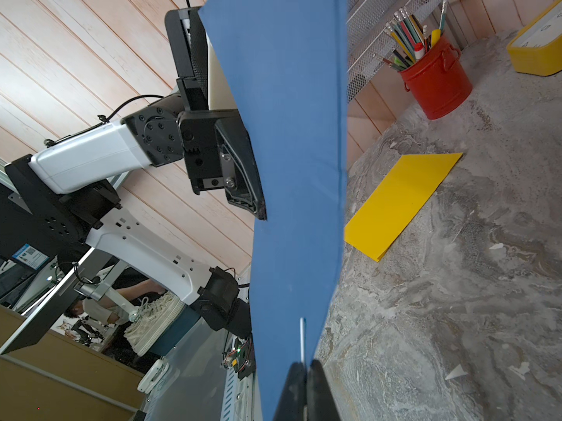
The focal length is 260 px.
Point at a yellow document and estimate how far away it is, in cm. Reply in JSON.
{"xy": [416, 174], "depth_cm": 46.6}
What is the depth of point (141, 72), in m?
0.63
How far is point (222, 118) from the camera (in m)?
0.18
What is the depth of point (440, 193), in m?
0.39
